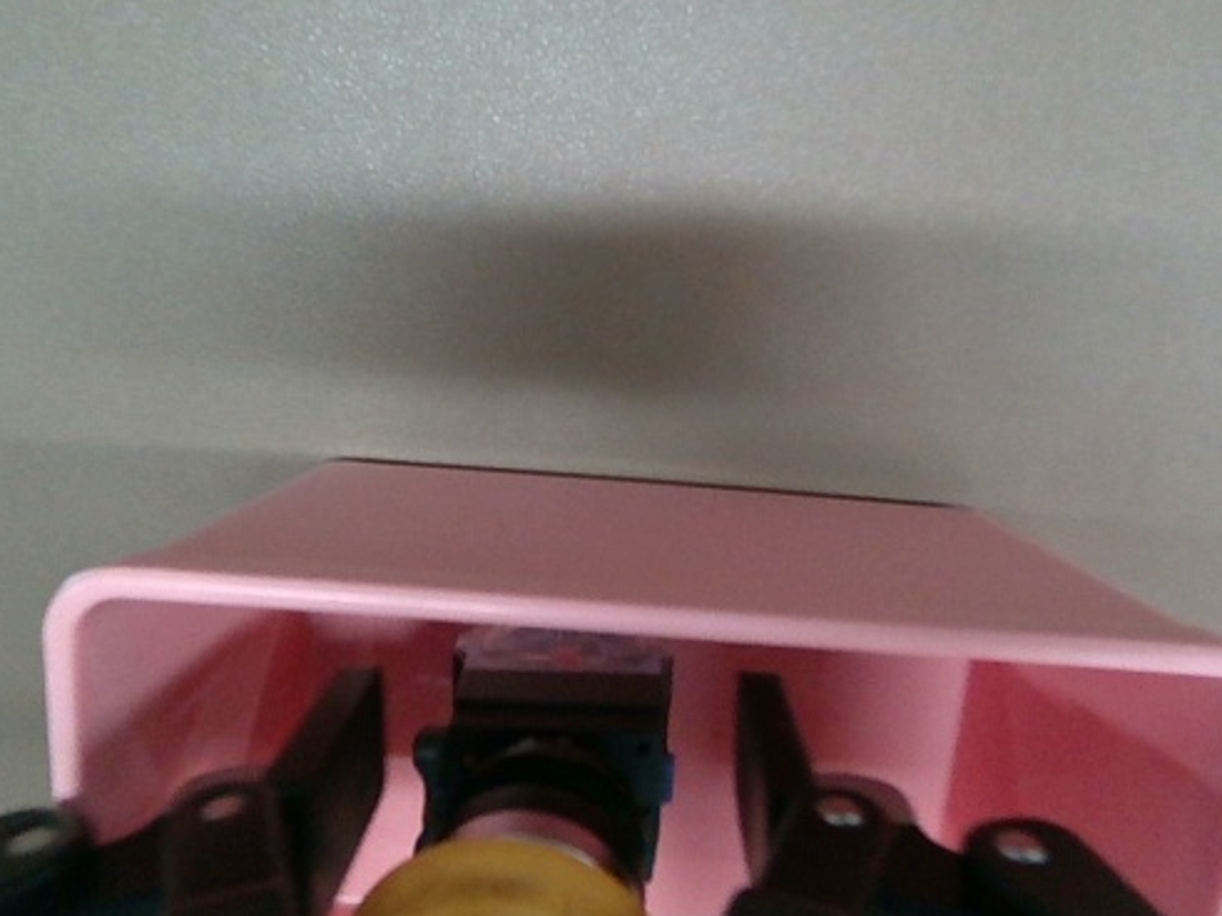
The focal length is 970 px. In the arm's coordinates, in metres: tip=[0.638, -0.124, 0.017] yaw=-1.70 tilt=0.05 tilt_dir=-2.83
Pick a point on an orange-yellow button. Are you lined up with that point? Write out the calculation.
Orange-yellow button: pixel (526, 902)
Where the gripper would land: (568, 670)
Error right in the picture ≈ -0.002 m
Error up in the picture ≈ 0.014 m, ignoring height (the point only appears below the landing spot because of the viewpoint)
Picture right, in the arm's axes = (cos(yaw), sin(yaw)) = (cos(-1.70), sin(-1.70)) = (-0.129, -0.992)
Picture up, in the arm's axes = (-sin(yaw), cos(yaw)) = (0.992, -0.129)
Move = error right · picture right + error up · picture up = -0.002 · (-0.129, -0.992) + 0.014 · (0.992, -0.129) = (0.014, 0.000) m
Goal = tip + move = (0.638, -0.124) + (0.014, 0.000) = (0.652, -0.124) m
Distance to move = √(0.014² + 0.000²) = 0.014 m
Lined up (within 0.02 m)? 0.014 < 0.02, so yes
